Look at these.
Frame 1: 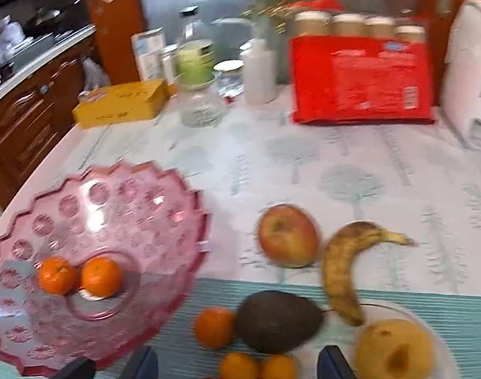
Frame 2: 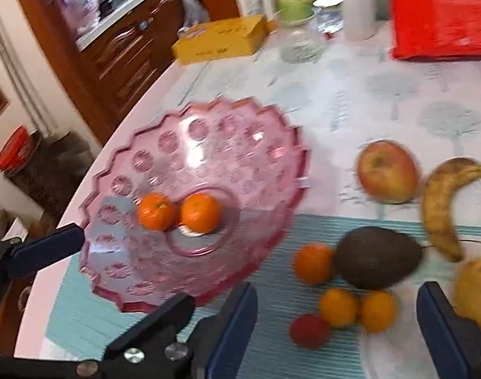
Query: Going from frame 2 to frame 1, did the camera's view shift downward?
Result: no
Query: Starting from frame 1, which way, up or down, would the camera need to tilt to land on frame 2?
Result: down
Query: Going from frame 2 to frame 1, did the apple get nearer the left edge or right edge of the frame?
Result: left edge
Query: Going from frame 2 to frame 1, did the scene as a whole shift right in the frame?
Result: no
